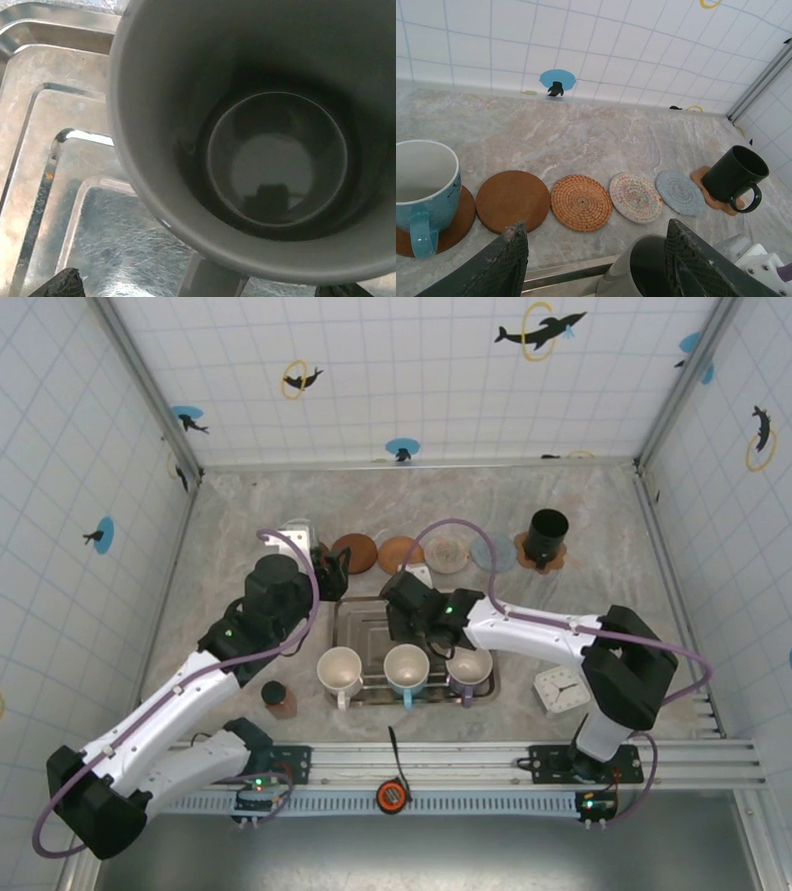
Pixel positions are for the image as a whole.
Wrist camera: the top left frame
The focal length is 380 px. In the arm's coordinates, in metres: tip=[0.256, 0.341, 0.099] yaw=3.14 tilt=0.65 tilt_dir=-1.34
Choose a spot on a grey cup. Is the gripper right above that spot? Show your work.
Grey cup: pixel (284, 159)
Going straight down, the gripper lands at: (231, 253)
Gap right in the picture: about 0.026 m
Gap up in the picture: about 0.044 m
Picture right, in the arm's axes = (cos(yaw), sin(yaw)) = (cos(3.14), sin(3.14)) = (-1.000, 0.002)
Picture up, in the arm's axes = (-sin(yaw), cos(yaw)) = (-0.002, -1.000)
Move = gap right * picture right + gap up * picture up = 0.026 * (-1.000, 0.002) + 0.044 * (-0.002, -1.000) = (-0.026, -0.044) m
New position = tip + move = (0.256, 0.341) + (-0.026, -0.044) = (0.230, 0.297) m
Distance to move = sqrt((-0.026)^2 + (-0.044)^2) = 0.051 m
Lined up (within 0.02 m)? 0.051 >= 0.02, so no
